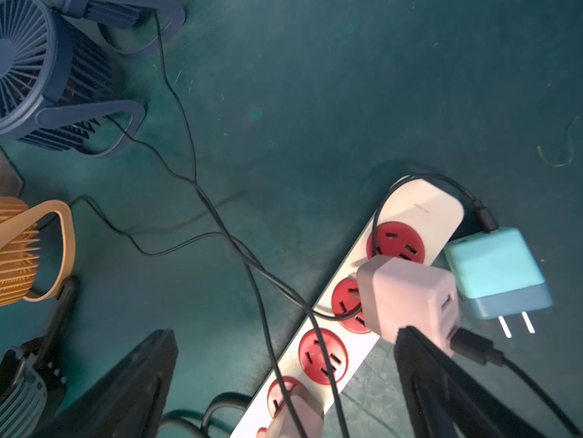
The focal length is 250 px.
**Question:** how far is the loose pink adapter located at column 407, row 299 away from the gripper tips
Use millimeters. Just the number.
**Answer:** 75

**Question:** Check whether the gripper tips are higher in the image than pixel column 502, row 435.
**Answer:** yes

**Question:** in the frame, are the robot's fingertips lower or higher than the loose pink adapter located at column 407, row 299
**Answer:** lower

